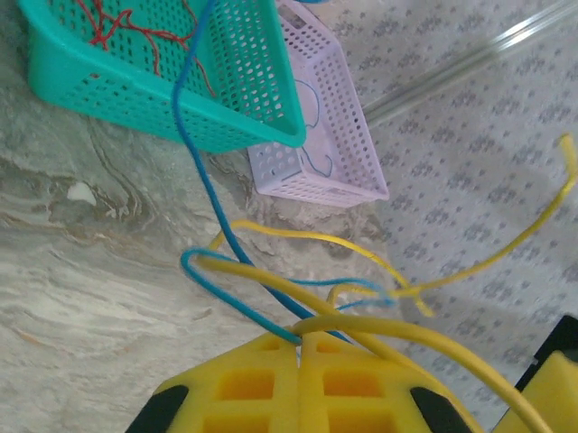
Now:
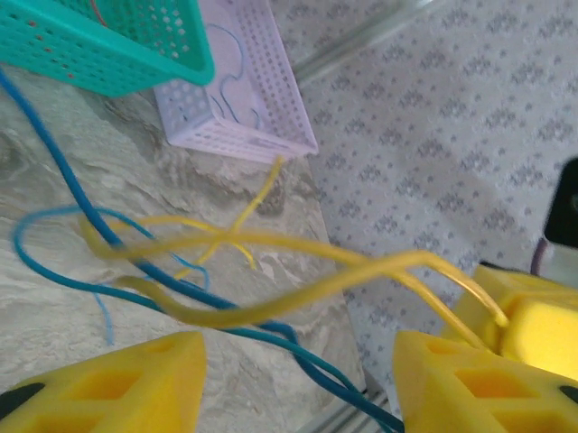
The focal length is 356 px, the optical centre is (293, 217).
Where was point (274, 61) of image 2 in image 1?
[348, 111]
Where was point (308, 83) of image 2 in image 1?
[376, 126]
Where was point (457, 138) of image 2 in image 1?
[532, 185]
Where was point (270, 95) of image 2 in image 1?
[343, 142]
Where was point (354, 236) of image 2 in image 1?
[419, 279]
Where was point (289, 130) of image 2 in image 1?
[360, 175]
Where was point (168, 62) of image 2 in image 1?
[268, 130]
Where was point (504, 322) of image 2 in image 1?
moved
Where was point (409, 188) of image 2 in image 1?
[479, 234]
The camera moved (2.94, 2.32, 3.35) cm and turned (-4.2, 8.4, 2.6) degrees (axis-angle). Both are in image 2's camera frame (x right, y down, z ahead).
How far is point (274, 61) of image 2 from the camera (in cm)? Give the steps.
Match in image 1: (348, 111)
Lens distortion: small
Without the rotation = (348, 111) rotated by (4.2, -8.4, -2.6) degrees = (291, 82)
Parallax in y = 82 - 61 = 21 px
Pixels from centre = 82 - 217 = -135 px
Depth = (focal length * move down - pixels from centre * move ahead) / parallax = (356 * 2.32 - (-135) * 3.35) / 21 = (825.92 - (-452.25)) / 21 = 1278.17 / 21 = 60.9 cm
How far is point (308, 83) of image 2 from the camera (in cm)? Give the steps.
Match in image 1: (376, 126)
Lens distortion: small
Without the rotation = (376, 126) rotated by (4.2, -8.4, -2.6) degrees = (319, 97)
Parallax in y = 97 - 83 = 14 px
Pixels from centre = 97 - 217 = -120 px
Depth = (focal length * move down - pixels from centre * move ahead) / parallax = (356 * 2.32 - (-120) * 3.35) / 14 = (825.92 - (-402)) / 14 = 1227.92 / 14 = 87.7 cm
